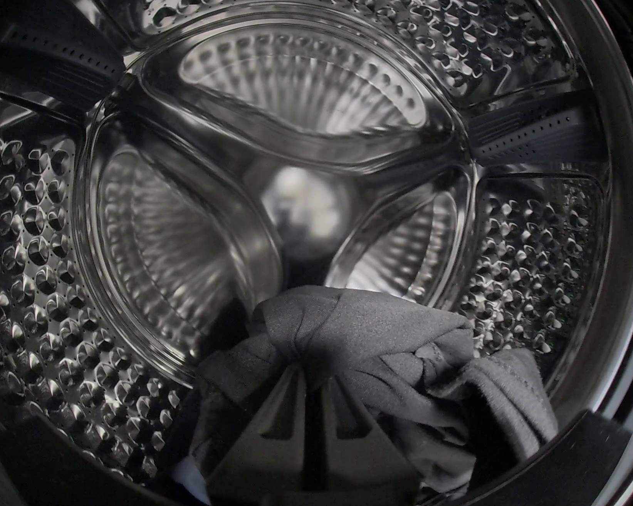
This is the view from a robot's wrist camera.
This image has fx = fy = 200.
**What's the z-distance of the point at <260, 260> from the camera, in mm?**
Looks like 177 millimeters.

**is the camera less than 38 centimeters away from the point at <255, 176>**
yep

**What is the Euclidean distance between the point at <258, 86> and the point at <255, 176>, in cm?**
Around 9.3 centimeters.

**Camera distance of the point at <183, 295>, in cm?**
It's 18.6 centimeters away.

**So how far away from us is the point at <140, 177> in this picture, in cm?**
Looks like 14.9 centimeters.

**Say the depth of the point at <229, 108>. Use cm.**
Estimated at 14.7 centimeters.

